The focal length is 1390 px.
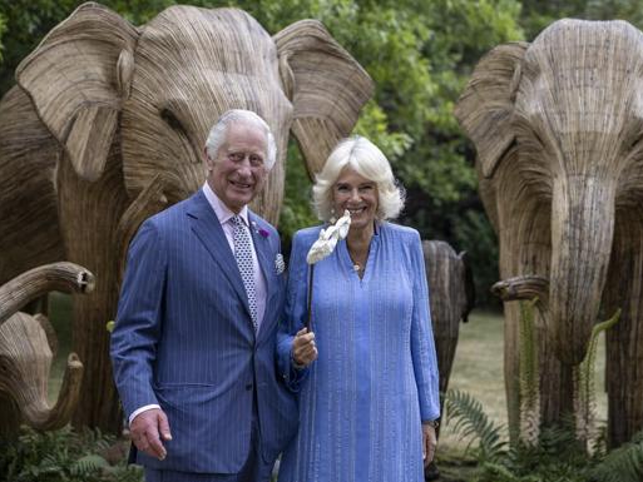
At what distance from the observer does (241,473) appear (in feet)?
15.0

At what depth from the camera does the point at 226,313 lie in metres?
4.46

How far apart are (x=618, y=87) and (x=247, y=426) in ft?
11.1

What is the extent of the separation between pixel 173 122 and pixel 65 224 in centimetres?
117

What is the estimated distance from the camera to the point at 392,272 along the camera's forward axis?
186 inches

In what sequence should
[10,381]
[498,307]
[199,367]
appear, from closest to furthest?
[199,367] → [10,381] → [498,307]

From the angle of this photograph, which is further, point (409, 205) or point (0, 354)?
point (409, 205)

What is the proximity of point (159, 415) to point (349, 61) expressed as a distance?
400cm

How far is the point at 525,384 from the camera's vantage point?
7323 millimetres

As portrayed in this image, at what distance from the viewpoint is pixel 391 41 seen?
1240 cm

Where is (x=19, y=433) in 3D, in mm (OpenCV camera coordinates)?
(-1554, 993, 7145)

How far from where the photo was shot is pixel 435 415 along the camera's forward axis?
4846 millimetres

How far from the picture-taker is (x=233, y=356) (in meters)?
4.49

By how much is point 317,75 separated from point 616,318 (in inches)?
83.8

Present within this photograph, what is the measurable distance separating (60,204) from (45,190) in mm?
467

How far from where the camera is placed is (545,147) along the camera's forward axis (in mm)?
7092

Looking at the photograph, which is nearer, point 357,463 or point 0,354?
point 357,463

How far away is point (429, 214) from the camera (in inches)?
811

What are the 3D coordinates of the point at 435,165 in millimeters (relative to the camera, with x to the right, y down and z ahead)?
(1349, -889, 16400)

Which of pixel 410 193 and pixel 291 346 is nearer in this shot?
pixel 291 346

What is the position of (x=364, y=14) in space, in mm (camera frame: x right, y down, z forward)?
(382, -2035, 12444)

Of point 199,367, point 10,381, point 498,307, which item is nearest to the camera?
point 199,367

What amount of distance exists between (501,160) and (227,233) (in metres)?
3.37
